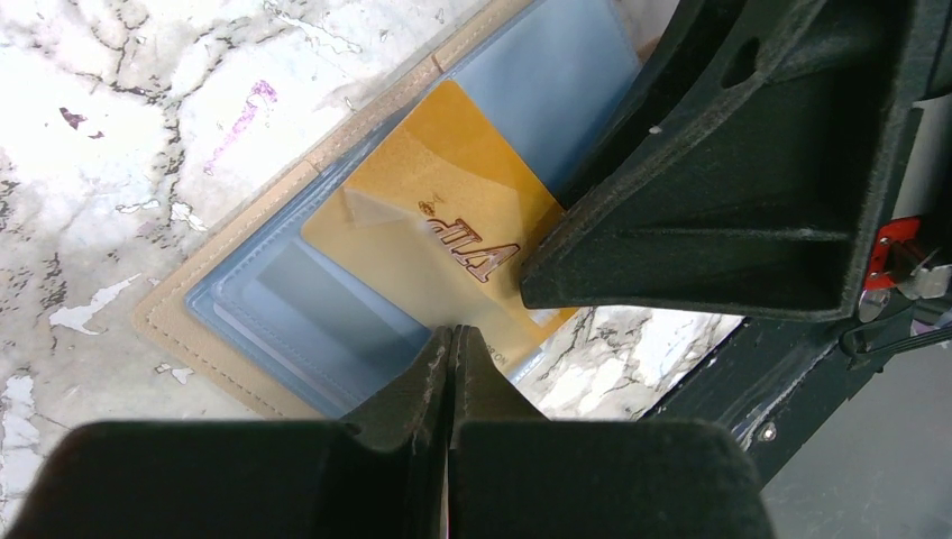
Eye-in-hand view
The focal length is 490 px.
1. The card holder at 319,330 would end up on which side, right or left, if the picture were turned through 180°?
Right
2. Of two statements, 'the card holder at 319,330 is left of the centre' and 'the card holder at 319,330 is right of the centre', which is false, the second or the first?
The second
